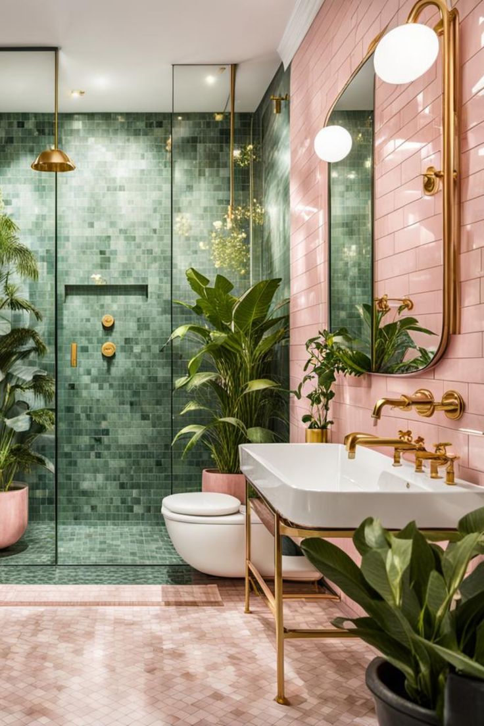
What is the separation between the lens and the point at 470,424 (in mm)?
1818

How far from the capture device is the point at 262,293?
3617mm

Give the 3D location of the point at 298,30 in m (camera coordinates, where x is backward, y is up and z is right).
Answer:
(-3.48, 1.73, 0.30)

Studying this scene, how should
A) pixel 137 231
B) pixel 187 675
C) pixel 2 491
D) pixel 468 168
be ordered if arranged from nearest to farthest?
pixel 468 168 < pixel 187 675 < pixel 2 491 < pixel 137 231

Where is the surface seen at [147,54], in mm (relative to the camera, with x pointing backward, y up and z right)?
(-3861, 1783, -546)

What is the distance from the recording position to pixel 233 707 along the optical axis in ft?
6.84

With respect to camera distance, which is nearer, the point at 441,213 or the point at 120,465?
the point at 441,213

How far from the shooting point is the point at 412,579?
1.27 meters

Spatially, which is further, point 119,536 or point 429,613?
point 119,536

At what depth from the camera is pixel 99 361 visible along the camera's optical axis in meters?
4.54

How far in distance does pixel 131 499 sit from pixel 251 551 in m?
1.52

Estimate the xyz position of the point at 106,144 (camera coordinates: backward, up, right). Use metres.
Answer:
(-4.59, 1.51, -0.93)

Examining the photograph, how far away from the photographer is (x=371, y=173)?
2.55 m

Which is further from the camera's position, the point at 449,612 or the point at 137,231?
the point at 137,231

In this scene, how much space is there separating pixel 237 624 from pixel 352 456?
1260 millimetres

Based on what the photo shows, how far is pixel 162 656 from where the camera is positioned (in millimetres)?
2475

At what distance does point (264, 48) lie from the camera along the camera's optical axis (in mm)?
3797

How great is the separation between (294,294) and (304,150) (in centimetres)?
77

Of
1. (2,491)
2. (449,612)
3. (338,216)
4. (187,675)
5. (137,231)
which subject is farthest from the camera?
(137,231)

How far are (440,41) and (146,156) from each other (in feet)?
9.72

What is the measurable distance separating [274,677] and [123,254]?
10.1ft

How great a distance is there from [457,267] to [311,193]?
1.56 metres

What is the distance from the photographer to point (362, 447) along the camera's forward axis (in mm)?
2473
